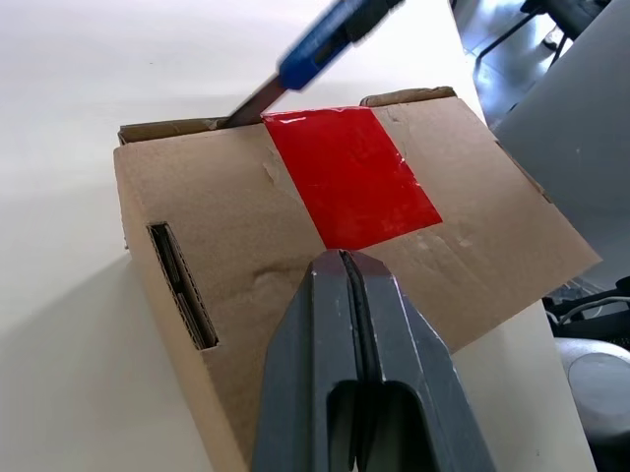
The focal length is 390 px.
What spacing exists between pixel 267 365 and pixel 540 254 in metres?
0.112

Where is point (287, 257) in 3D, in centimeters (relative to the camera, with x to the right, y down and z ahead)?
(-0.7, 0.5, 10.2)

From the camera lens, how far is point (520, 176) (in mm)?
152

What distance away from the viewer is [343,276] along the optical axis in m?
0.084

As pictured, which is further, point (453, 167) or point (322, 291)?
point (453, 167)

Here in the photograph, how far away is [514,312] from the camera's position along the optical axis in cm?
11.7

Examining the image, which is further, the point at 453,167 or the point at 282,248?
the point at 453,167

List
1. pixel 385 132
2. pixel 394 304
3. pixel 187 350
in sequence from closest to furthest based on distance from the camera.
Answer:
pixel 394 304 → pixel 187 350 → pixel 385 132

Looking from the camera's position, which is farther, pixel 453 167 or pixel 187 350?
pixel 453 167

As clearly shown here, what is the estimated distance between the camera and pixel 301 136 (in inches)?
4.92

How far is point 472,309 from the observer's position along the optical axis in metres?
0.114

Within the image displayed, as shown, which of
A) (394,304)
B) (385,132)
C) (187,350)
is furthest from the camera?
(385,132)

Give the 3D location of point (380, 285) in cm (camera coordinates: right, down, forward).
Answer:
(1.3, 1.0, 7.9)

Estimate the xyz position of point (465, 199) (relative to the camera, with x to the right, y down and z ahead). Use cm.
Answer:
(5.3, -1.4, 13.8)

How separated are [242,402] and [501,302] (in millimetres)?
82

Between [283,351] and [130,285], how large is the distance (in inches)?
3.92

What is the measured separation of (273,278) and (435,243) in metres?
0.055

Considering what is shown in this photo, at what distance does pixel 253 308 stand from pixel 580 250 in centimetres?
12.1

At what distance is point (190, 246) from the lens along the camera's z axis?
9.7cm

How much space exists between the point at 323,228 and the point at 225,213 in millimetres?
27

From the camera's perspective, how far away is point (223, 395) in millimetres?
82

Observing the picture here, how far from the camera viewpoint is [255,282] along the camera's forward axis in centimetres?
9.6

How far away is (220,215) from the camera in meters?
0.103
